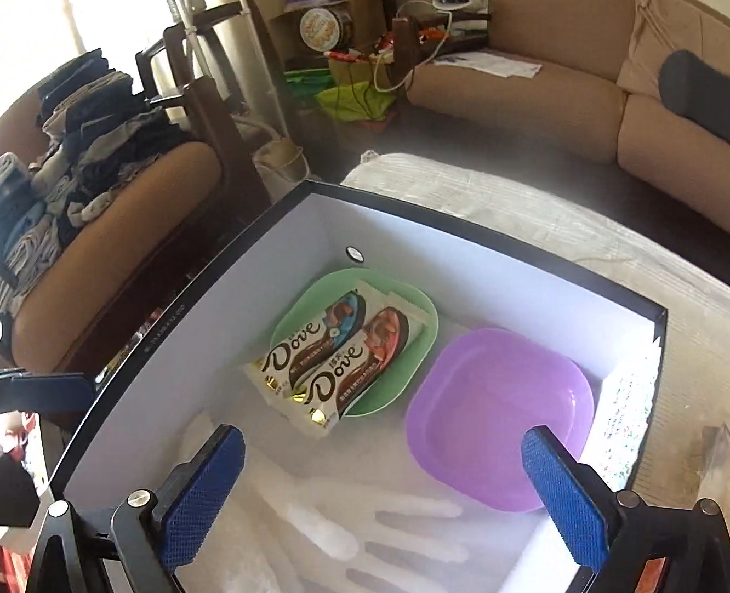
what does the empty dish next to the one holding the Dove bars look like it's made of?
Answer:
plastic, by the look of it
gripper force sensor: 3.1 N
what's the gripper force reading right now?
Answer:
3.1 N
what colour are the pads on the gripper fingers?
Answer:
blue
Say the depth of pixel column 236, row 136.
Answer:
757 mm
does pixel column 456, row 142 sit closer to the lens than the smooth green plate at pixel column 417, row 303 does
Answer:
No
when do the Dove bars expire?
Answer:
can't tell from the photo
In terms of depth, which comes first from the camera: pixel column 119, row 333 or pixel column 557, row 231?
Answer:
Pixel column 557, row 231
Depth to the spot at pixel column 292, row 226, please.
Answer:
279 mm
